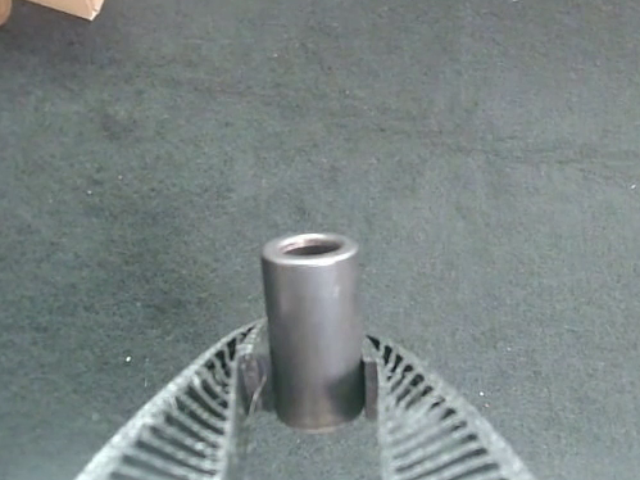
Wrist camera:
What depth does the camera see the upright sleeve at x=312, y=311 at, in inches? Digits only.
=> 4.3
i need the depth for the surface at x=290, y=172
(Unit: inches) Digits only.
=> 8.7
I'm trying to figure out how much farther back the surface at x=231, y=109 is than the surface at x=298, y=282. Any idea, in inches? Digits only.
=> 4.6
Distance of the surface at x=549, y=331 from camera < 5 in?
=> Nope.
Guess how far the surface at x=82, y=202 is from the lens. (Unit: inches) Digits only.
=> 7.8
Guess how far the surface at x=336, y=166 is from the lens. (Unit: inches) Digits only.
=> 8.9
